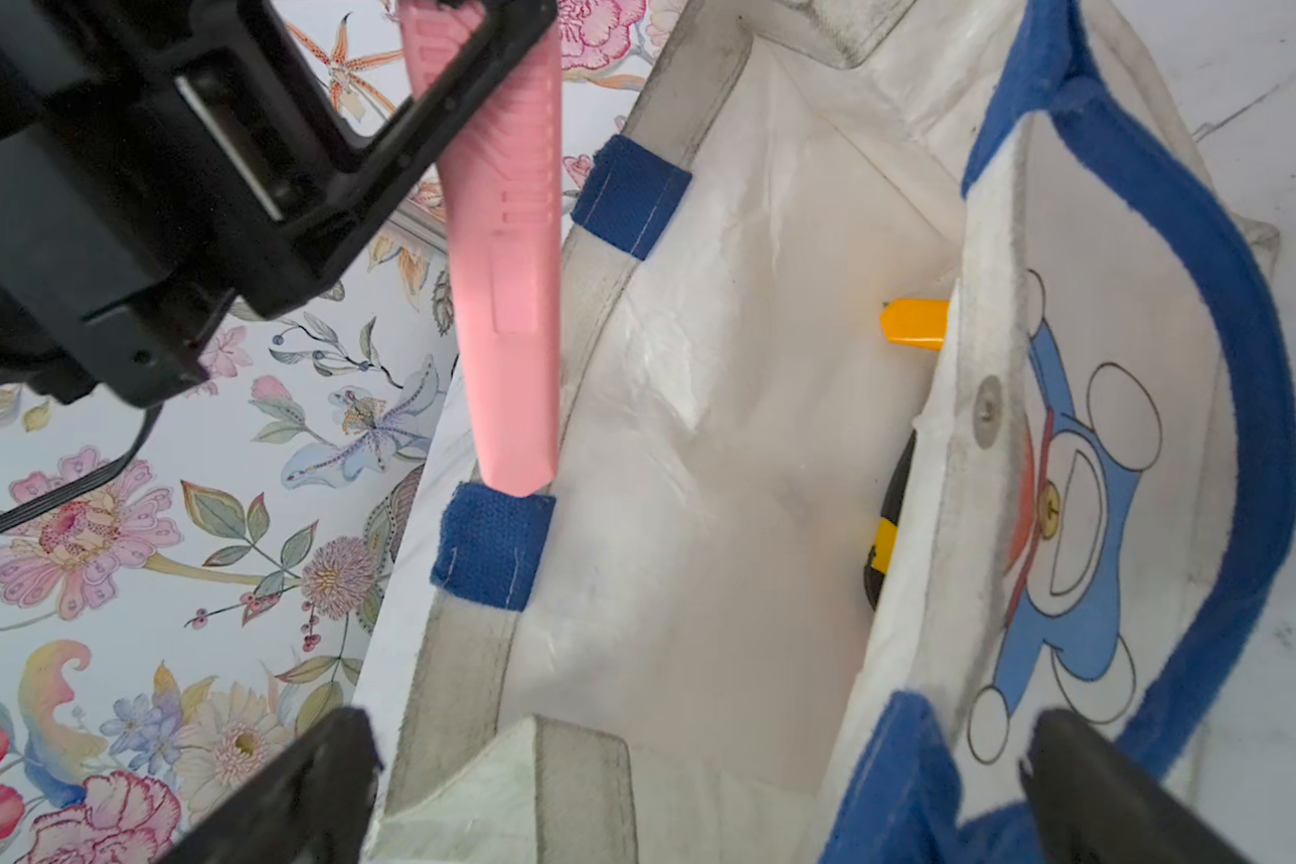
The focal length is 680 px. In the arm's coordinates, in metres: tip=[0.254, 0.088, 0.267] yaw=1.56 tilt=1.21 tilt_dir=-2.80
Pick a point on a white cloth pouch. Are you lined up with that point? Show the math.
White cloth pouch: at (749, 789)
Going straight down, the gripper lands at: (873, 784)
Error right in the image ≈ -0.076 m
Error up in the image ≈ 0.007 m
Image right, in the arm's axes = (cos(yaw), sin(yaw)) = (cos(1.56), sin(1.56)) = (0.011, 1.000)
Image up, in the arm's axes = (-sin(yaw), cos(yaw)) = (-1.000, 0.011)
Move = error right * image right + error up * image up = -0.076 * (0.011, 1.000) + 0.007 * (-1.000, 0.011) = (-0.008, -0.076) m
Target = tip + move = (0.254, 0.088) + (-0.008, -0.076) = (0.246, 0.012) m
Distance to move = sqrt((-0.008)^2 + (-0.076)^2) = 0.076 m
Lined up (within 0.02 m)? 0.076 >= 0.02, so no
